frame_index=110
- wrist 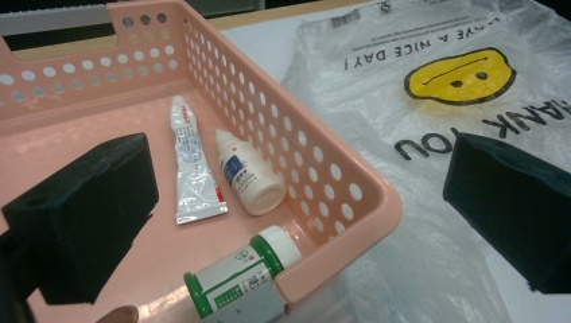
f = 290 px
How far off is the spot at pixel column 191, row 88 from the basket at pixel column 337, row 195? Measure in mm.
225 millimeters.
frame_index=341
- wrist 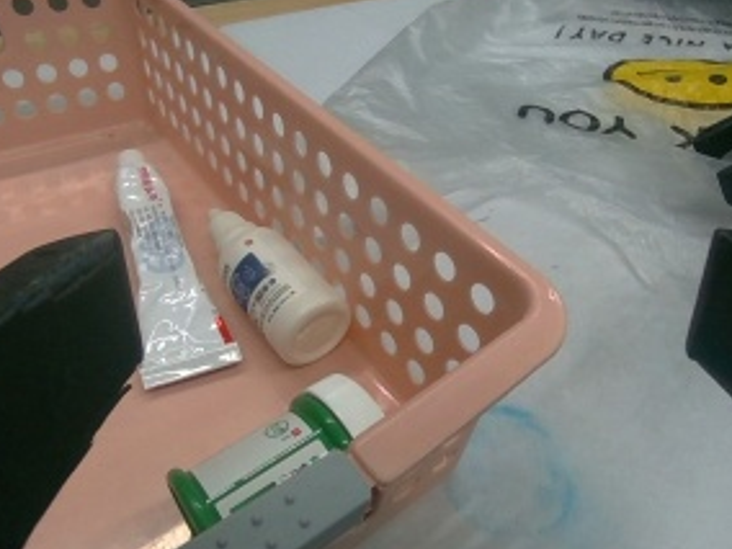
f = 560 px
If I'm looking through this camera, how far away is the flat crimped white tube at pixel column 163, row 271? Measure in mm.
222 millimeters.
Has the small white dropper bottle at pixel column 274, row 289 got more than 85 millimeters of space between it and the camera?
Yes.
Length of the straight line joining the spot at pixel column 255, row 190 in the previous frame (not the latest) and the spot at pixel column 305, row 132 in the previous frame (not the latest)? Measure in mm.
53 millimeters.
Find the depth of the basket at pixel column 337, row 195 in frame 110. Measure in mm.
155 millimeters.
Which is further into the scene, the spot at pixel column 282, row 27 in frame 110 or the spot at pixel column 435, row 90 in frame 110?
The spot at pixel column 282, row 27 in frame 110.
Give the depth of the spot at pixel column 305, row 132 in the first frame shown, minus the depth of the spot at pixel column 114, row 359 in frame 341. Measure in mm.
82 millimeters.
